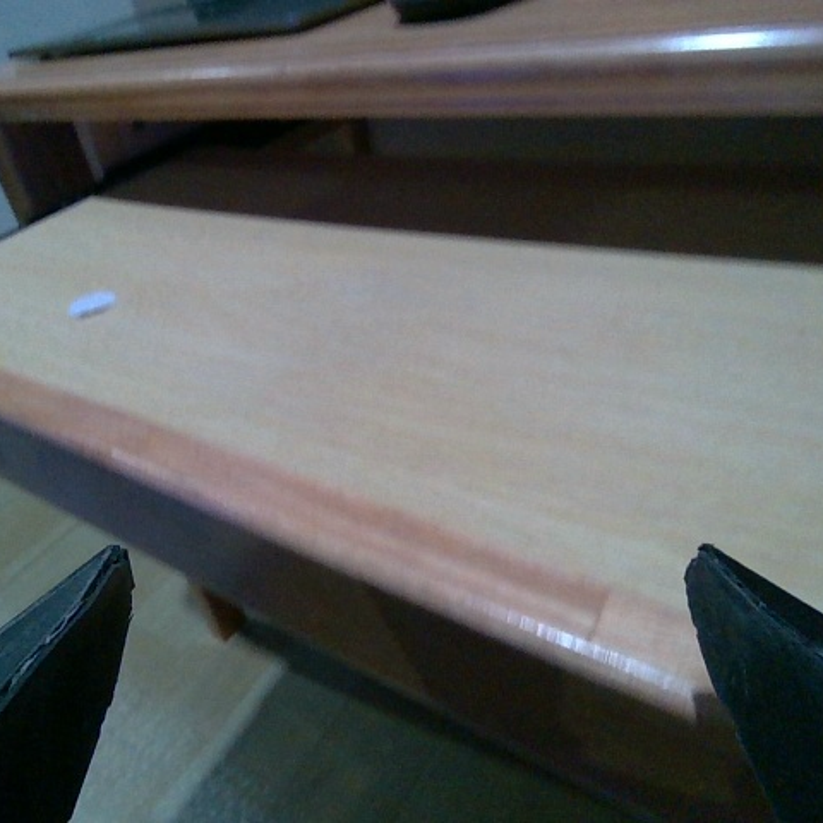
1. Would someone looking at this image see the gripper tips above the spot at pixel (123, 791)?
yes
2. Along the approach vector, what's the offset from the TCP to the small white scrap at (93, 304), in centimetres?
25.9cm
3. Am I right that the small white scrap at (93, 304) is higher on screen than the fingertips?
yes
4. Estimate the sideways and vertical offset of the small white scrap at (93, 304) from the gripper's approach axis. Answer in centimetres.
left by 14.1cm; down by 5.5cm
